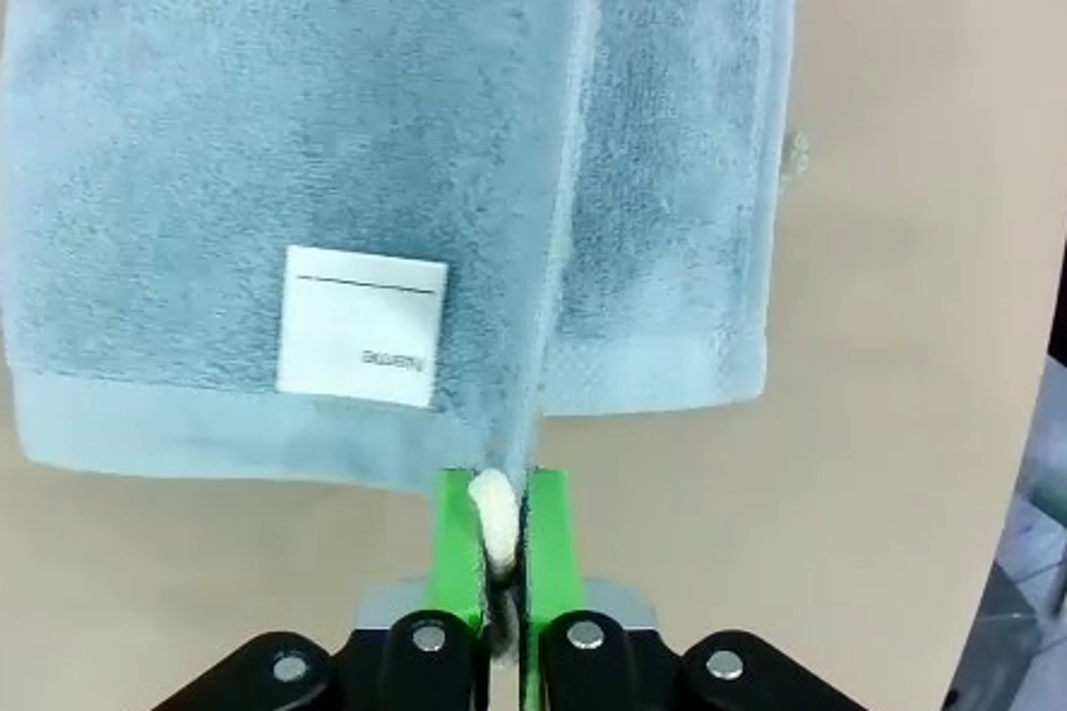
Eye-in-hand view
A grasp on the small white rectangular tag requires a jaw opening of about 3.5 cm.
